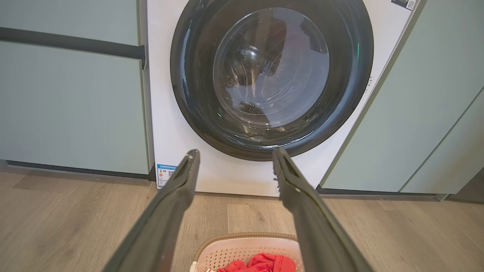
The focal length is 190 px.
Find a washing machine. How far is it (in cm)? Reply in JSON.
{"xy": [266, 66], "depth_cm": 48.8}
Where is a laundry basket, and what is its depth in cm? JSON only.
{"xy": [231, 248], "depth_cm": 46.2}
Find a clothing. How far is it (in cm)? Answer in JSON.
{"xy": [264, 263], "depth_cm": 46.7}
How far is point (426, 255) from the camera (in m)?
0.666
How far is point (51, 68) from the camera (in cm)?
42.9
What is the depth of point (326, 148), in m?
0.628
